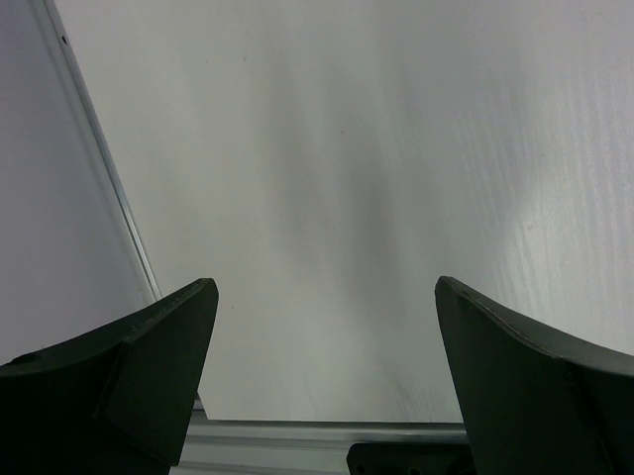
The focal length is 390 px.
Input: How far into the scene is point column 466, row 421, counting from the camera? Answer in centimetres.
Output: Looks like 11.8 centimeters.
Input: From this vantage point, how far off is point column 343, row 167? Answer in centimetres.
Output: Point column 343, row 167 sits about 23.5 centimeters away.
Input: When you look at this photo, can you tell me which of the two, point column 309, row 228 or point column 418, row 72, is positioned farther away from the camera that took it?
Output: I think point column 309, row 228.
